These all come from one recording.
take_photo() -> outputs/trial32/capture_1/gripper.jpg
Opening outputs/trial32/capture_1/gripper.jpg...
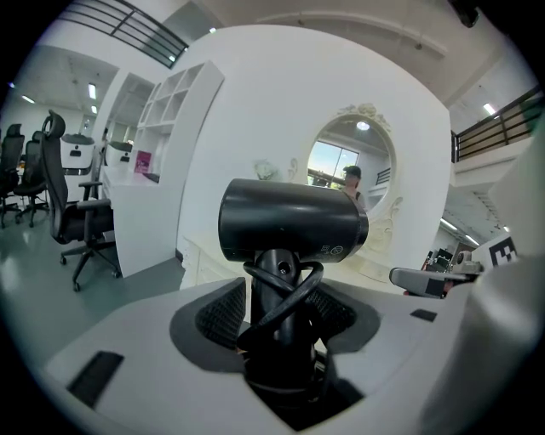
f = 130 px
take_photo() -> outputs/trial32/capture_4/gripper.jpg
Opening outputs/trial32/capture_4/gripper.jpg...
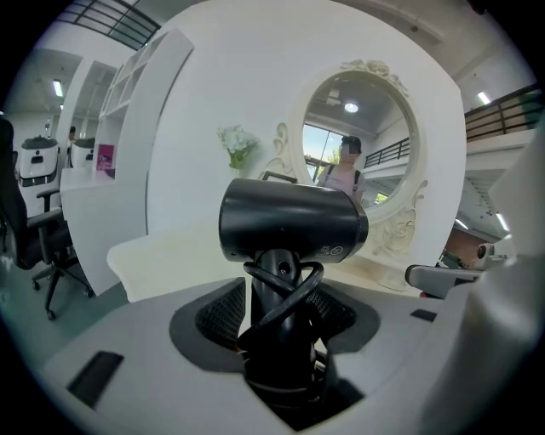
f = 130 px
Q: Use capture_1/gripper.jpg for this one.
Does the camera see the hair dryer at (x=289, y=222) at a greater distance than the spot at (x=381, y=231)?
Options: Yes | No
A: No
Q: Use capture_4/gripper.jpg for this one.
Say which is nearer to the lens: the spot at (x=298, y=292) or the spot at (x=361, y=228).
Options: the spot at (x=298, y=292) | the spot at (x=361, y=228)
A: the spot at (x=298, y=292)
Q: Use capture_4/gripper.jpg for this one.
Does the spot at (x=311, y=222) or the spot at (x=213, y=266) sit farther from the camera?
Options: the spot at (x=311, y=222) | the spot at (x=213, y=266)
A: the spot at (x=213, y=266)
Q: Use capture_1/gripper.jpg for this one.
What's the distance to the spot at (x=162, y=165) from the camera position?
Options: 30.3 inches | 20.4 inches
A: 30.3 inches
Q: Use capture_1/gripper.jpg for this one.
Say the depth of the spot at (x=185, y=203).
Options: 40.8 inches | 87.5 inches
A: 40.8 inches
